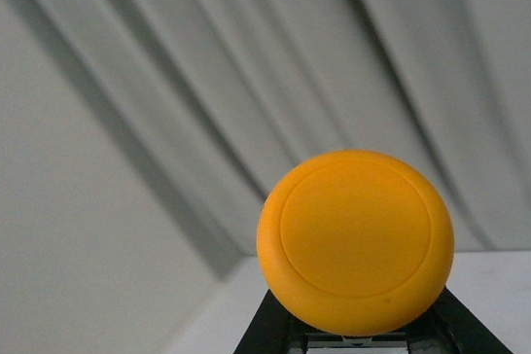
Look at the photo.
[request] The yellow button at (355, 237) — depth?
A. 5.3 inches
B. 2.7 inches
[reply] B
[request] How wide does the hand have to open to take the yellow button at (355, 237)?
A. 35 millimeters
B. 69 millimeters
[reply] A
